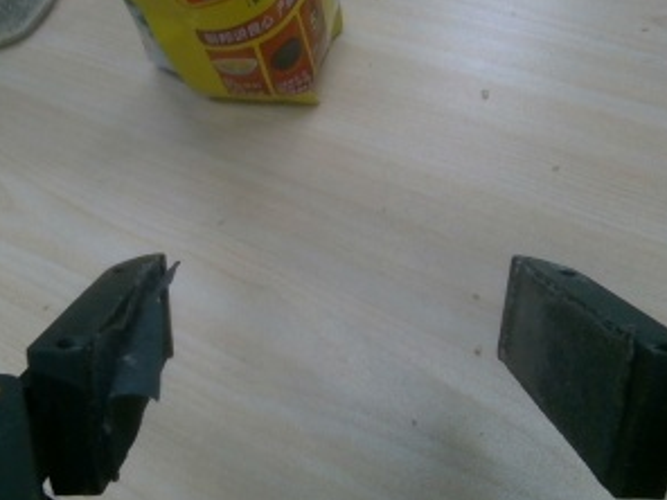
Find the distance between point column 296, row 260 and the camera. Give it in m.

0.152 m.

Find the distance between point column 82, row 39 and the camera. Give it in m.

0.213 m.

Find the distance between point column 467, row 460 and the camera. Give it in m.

0.122 m.

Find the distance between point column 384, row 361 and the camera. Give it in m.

0.135 m.

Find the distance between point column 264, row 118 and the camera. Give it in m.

0.183 m.

